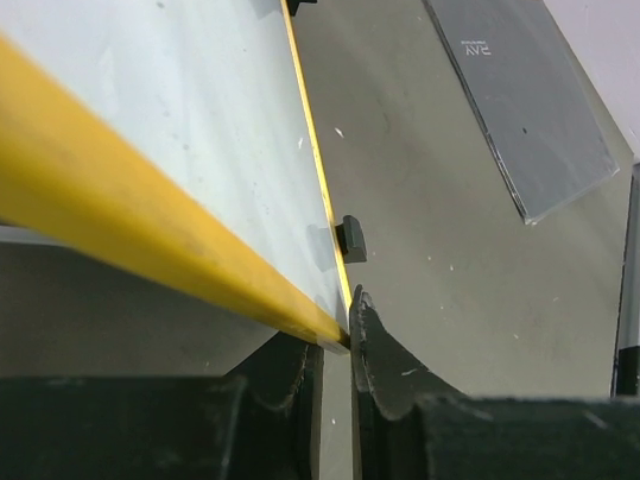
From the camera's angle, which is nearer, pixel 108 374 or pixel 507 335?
pixel 108 374

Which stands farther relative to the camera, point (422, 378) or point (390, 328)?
point (390, 328)

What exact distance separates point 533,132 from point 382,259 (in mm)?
248

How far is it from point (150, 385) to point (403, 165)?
0.260 m

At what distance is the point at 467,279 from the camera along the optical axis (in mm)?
287

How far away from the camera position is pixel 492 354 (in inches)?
11.00

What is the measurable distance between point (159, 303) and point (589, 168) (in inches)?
17.38

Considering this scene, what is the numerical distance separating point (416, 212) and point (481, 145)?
0.116 metres

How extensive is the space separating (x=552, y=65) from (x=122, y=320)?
0.490 meters

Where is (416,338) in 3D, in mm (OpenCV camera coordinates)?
(50, 51, 242)

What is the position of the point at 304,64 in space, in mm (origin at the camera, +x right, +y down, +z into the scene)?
(-8, -96, 254)

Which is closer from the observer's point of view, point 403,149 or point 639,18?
point 403,149

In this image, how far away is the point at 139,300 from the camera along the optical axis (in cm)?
16.1

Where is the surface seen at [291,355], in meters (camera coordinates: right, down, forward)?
(-0.006, 0.023, 0.093)

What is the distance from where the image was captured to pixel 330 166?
241mm

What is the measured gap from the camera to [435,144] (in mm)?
311

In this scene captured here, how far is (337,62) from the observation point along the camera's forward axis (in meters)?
0.271

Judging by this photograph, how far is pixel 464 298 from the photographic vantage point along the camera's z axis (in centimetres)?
27.9

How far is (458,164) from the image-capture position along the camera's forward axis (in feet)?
1.058

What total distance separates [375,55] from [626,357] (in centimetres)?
35.2

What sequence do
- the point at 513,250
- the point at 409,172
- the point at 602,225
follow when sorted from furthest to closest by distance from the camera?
the point at 602,225, the point at 513,250, the point at 409,172

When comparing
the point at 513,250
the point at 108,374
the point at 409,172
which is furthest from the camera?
the point at 513,250

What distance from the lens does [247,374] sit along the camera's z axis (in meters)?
0.083
